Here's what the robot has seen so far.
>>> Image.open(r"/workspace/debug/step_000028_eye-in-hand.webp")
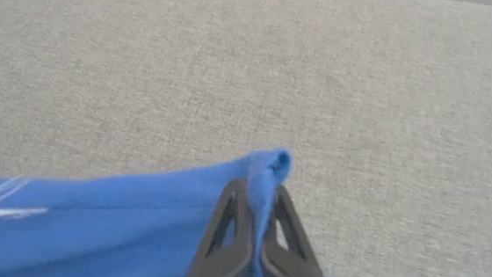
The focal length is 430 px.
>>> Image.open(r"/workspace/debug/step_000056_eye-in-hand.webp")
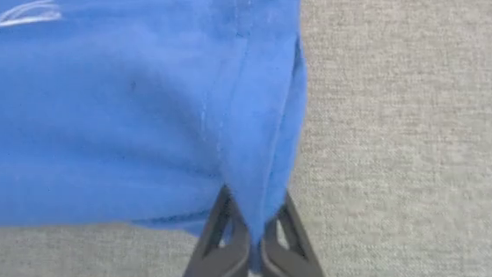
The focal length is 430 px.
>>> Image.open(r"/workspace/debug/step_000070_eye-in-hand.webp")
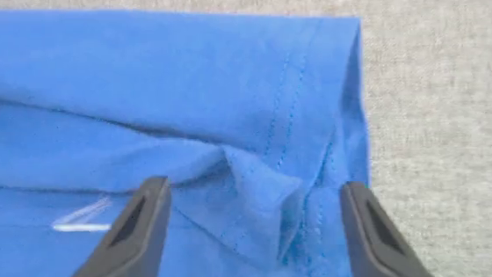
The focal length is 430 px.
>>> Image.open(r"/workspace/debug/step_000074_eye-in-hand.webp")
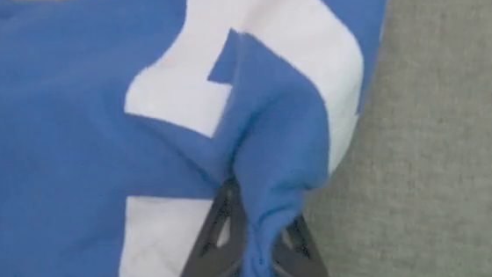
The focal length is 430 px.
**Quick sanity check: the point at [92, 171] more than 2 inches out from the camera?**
yes

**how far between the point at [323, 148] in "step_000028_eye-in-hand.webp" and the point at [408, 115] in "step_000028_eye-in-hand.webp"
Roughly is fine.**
2 inches

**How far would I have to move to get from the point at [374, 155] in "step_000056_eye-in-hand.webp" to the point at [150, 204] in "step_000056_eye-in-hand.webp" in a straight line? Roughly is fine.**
3 inches

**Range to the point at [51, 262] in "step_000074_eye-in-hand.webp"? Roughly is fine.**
5 inches

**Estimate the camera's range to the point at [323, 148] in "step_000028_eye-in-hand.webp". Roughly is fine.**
9 inches

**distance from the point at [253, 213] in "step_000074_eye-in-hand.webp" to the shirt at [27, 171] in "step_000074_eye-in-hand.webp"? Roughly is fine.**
3 inches

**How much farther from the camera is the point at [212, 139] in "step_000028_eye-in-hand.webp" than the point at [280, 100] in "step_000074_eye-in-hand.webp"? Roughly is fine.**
5 inches

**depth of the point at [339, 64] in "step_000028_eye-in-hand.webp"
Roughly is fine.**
11 inches

